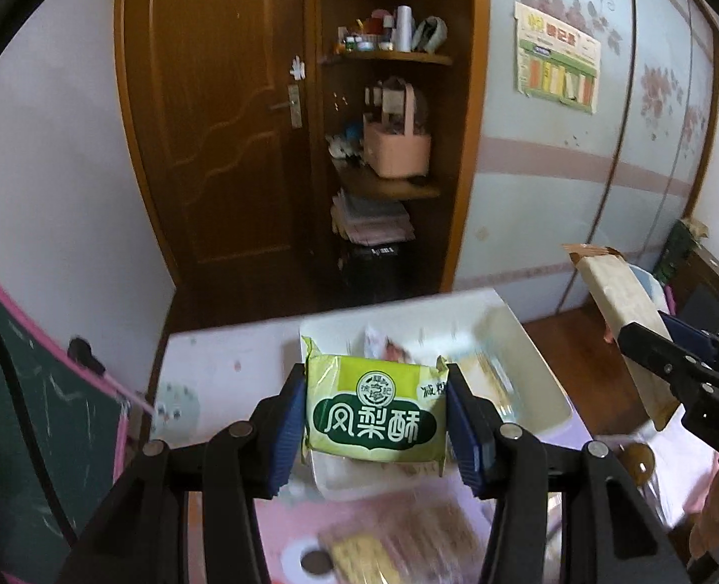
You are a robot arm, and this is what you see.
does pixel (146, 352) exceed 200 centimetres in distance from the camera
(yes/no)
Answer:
No
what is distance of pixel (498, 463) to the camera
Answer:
Approx. 6.6 centimetres
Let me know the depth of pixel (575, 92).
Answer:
Approx. 65.1 centimetres
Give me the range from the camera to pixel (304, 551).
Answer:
Approx. 25.8 centimetres
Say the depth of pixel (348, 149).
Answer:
Approx. 111.7 centimetres
